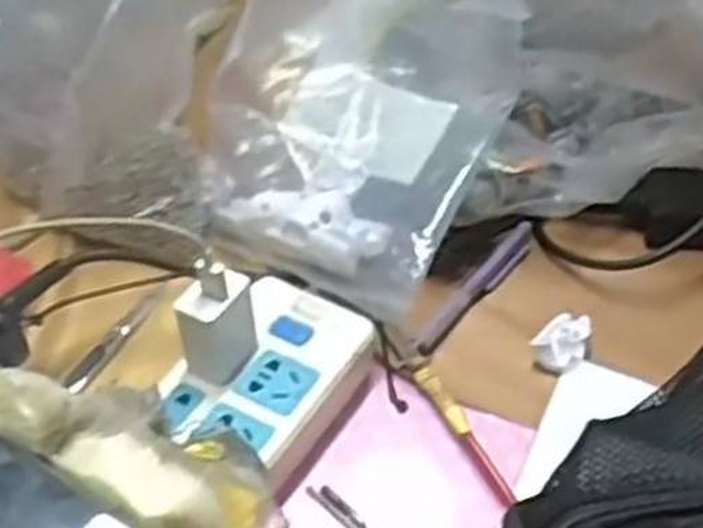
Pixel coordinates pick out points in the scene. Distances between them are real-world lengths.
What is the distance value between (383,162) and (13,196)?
24.4 centimetres

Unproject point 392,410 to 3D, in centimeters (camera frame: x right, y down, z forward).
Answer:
(2.3, 8.2, 60.4)

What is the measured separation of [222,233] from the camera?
687mm

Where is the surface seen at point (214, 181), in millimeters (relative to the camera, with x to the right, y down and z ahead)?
(-88, -52, 712)

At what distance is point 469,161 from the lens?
0.64 m

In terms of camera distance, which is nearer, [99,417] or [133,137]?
[99,417]

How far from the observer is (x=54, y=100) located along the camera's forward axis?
2.190ft

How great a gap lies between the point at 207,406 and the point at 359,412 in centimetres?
9.3

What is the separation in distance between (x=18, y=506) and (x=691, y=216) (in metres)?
0.45

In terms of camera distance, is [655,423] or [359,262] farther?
[359,262]

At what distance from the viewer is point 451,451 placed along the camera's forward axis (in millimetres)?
577

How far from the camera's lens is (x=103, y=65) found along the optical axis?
0.66 m

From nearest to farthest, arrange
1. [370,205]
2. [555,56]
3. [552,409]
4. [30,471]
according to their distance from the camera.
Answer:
[30,471]
[552,409]
[370,205]
[555,56]

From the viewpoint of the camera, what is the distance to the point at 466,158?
64.7cm

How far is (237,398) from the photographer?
0.56 metres

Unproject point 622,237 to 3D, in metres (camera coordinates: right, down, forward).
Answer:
(0.188, -0.018, 0.737)

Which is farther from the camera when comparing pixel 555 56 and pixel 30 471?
pixel 555 56

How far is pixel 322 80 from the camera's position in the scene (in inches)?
27.69

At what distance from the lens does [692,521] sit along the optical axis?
472mm

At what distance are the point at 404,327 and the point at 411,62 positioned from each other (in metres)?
0.19

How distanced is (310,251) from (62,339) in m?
0.15

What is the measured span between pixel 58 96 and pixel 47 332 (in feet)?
0.46

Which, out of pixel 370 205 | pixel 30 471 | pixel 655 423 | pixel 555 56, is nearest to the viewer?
pixel 30 471
